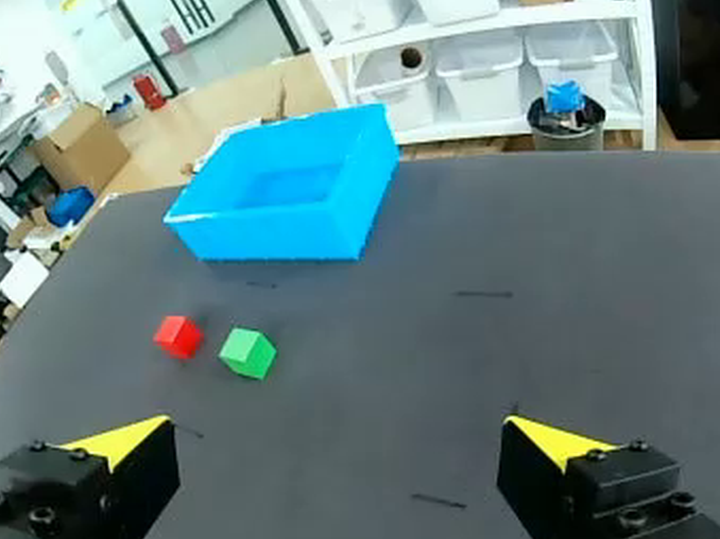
1. Is the spot at <49, 9> more in the foreground than the spot at <576, 537>? True or false?
false
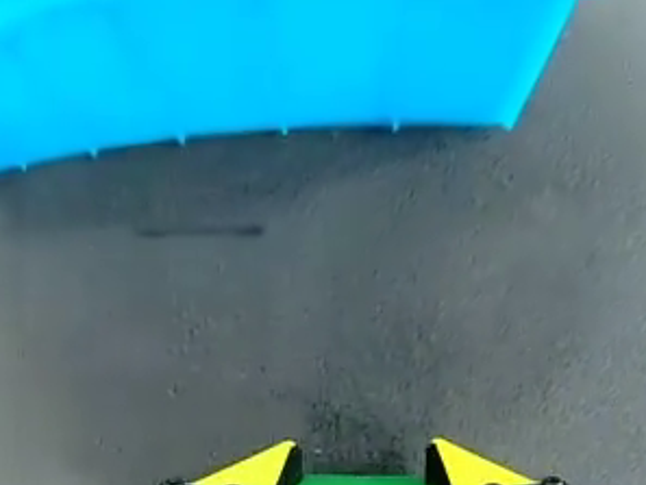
2. Is the spot at <22, 418> more in the foreground than the spot at <340, 5>? True or false?
false
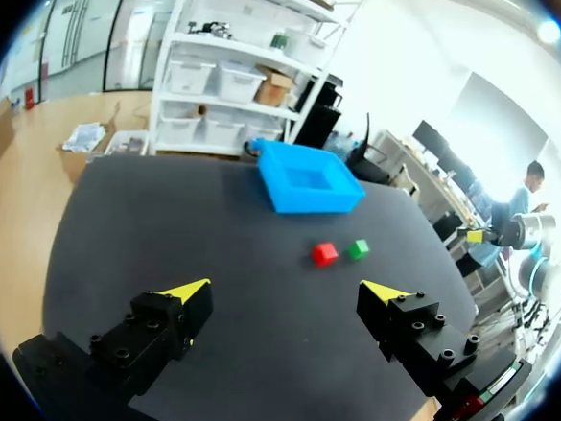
3. Is the spot at <254, 124> more in the foreground than the spot at <354, 222>? True or false?
false
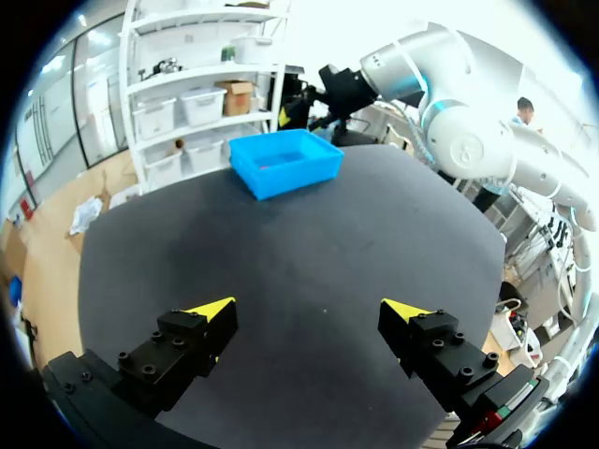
4. Is the spot at <393, 143> more in the foreground than the spot at <348, 292>? True or false?
false
